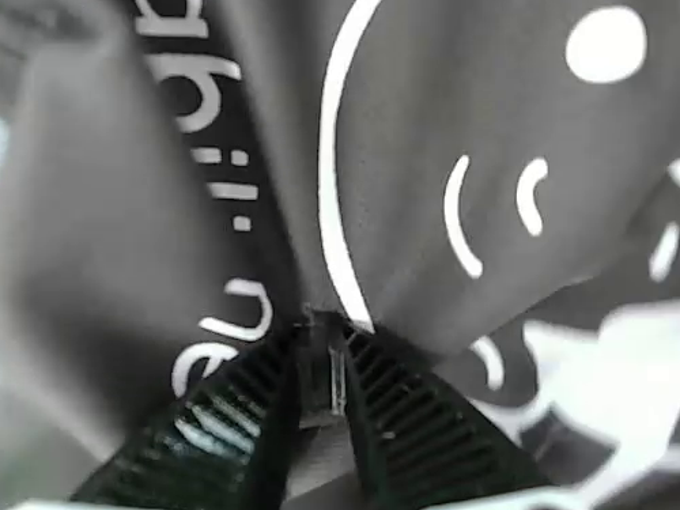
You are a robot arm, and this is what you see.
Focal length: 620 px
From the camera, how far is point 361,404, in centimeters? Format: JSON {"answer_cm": 10.2}
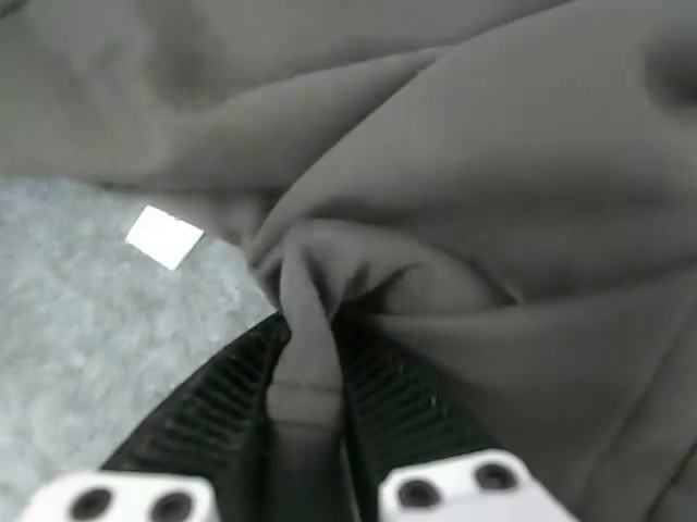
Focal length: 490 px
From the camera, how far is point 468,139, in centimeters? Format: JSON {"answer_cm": 11.5}
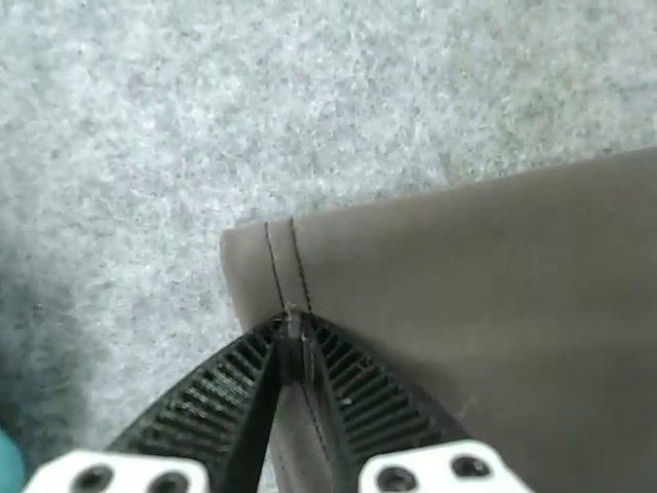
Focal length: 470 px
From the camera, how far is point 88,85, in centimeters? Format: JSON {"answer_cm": 12.4}
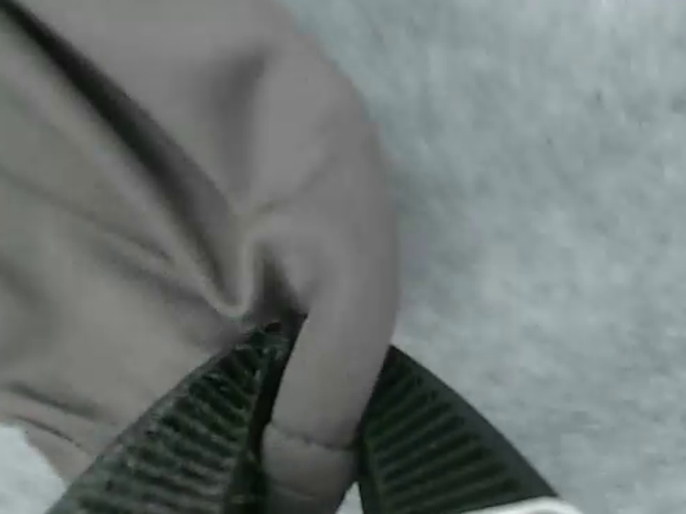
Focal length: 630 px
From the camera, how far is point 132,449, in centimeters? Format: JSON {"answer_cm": 9.2}
